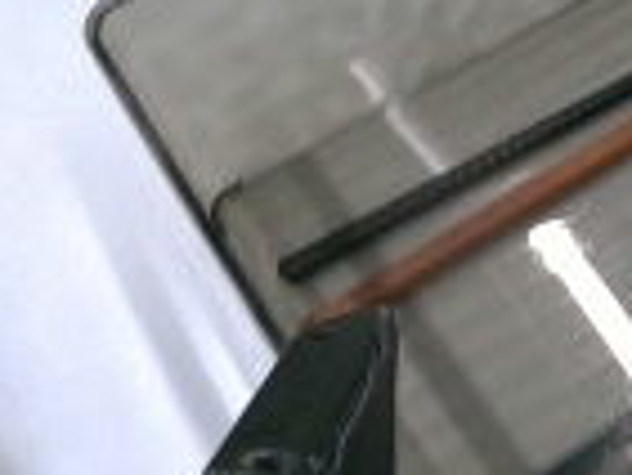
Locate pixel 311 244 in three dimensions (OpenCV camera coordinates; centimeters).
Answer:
(0.0, 0.2, 28.5)

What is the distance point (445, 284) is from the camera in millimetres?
266

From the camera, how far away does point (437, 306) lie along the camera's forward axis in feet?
0.863

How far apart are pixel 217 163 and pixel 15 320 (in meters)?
0.072

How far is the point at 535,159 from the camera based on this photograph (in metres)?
0.280

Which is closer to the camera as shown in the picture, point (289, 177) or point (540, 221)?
point (540, 221)

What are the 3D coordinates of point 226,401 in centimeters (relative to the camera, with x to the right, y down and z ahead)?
(-2.3, 4.4, 26.5)

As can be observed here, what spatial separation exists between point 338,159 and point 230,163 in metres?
0.031

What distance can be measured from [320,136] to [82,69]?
0.092 metres

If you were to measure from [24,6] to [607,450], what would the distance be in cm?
28.7

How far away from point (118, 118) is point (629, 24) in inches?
6.51

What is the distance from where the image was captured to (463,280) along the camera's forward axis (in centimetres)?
26.5

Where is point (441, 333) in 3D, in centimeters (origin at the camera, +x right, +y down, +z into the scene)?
(3.4, 2.6, 25.8)

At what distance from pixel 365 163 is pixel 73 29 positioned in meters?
0.124

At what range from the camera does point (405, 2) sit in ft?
0.928

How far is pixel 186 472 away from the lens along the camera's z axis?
10.12 inches

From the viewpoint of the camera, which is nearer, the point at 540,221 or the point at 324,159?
the point at 540,221

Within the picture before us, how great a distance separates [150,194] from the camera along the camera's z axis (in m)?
0.311

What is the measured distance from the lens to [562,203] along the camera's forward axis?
0.270 metres

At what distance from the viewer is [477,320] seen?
25.8 cm
